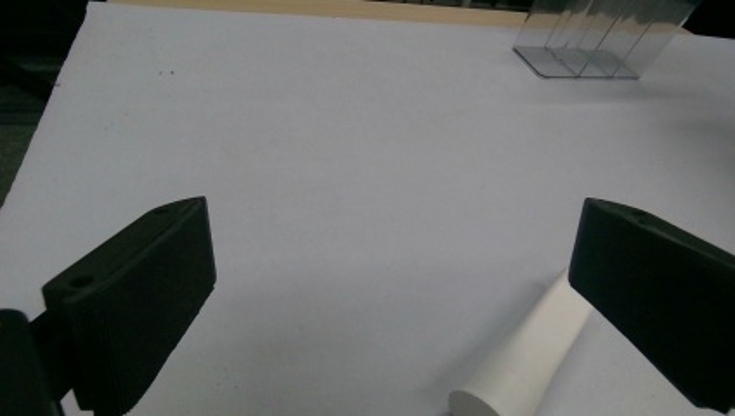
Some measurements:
What's the depth to the white cylinder at (x=529, y=356)?
147mm
Which is the closer of the two, point (x=555, y=383) or point (x=307, y=113)?
Point (x=555, y=383)
If I'm looking through this camera, how far away is point (x=214, y=132)?
231mm
quick check: point (x=474, y=143) or point (x=675, y=288) closer to cam?
Point (x=675, y=288)
